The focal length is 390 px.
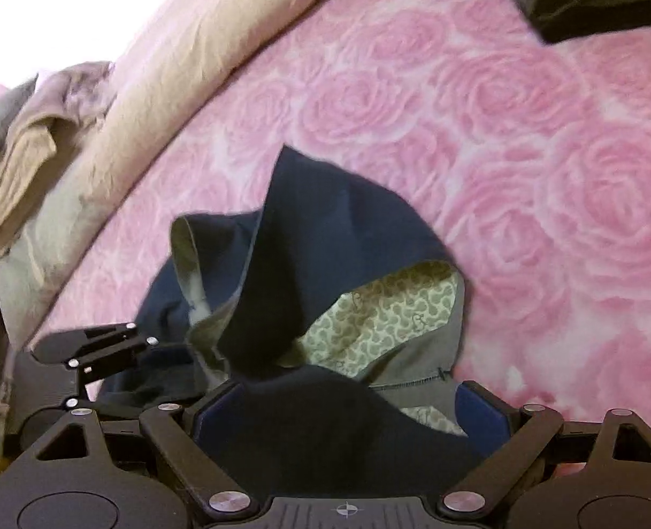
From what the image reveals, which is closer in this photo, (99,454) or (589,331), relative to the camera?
(99,454)

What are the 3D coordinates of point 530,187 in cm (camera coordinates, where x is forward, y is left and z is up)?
(24.6, -13.9, 5.5)

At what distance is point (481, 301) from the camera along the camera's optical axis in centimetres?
24.4

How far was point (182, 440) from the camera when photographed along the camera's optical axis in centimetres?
7.4

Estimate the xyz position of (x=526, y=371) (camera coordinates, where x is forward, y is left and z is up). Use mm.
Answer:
(212, -120, -63)

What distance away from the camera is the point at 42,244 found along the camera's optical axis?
750 mm

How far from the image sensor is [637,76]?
0.211m

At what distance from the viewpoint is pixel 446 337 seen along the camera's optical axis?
242 millimetres

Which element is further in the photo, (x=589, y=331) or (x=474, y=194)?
(x=474, y=194)

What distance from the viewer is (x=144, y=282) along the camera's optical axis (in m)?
0.561

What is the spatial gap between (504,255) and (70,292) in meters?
0.888

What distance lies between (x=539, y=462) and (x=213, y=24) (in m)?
0.672

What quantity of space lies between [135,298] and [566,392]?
57.3 cm

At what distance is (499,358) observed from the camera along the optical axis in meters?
0.225

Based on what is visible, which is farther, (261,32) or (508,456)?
(261,32)

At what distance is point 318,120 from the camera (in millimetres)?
411

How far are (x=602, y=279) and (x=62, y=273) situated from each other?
3.146 ft
